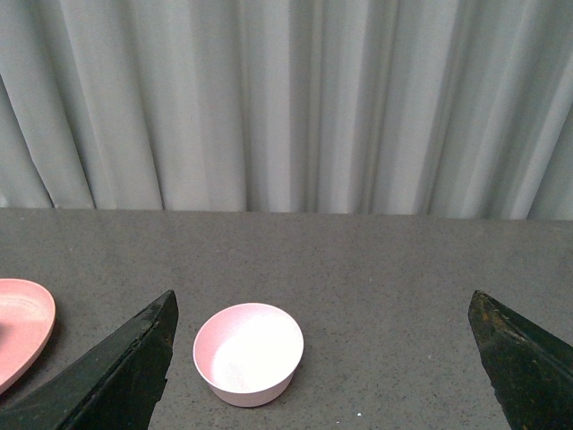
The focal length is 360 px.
In the wrist camera image, does the gripper need to move up or down to point straight at the bowl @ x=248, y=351?
a) down b) up
a

My fingers vs the bowl: how far apart, left to right?
a) left by 6 centimeters b) right by 6 centimeters
a

Distance the end effector must still advance to draw level with the bowl?
a) 22 centimeters b) 34 centimeters
a

